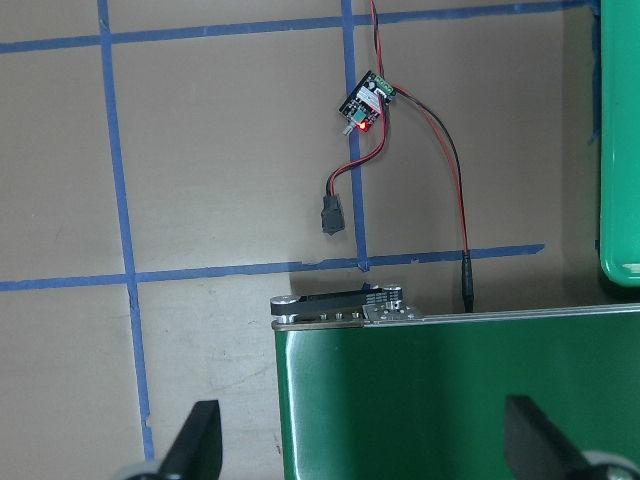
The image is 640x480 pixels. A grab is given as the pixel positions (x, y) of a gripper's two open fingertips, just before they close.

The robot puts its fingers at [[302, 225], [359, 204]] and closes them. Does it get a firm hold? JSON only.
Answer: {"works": true}

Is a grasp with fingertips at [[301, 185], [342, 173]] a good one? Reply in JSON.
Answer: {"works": false, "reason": "misses"}

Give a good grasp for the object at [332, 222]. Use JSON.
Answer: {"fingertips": [[310, 219], [352, 208]]}

